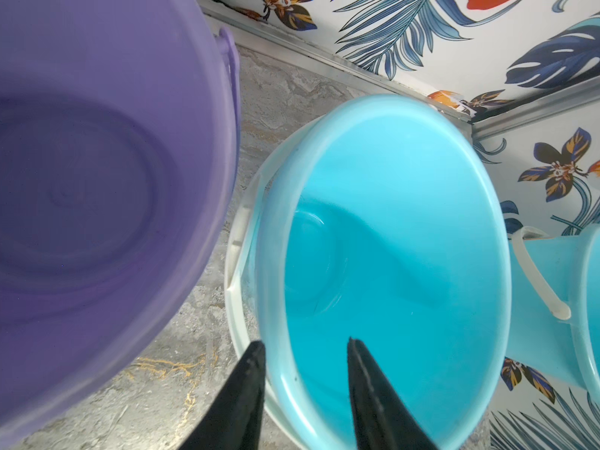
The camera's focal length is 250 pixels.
The 3D distance between the purple bucket at (70, 175) and point (533, 240) comes to 56.0 centimeters.
The 3D distance between point (504, 43) and point (444, 79) comes to 10.3 centimeters.
The 3D distance between point (140, 427) and point (198, 41) comes to 28.5 centimeters.
The 3D distance between point (69, 231) and point (338, 27) comes to 38.7 centimeters.
Measured from the camera, point (504, 43) is 35.3 centimeters away.
From the viewpoint of this photo, the purple bucket at (70, 175) is 22.6 centimeters away.
Measured from the camera, point (198, 41) is 10.9 centimeters away.
Point (69, 231) lies at roughly 22.3 centimeters from the camera.
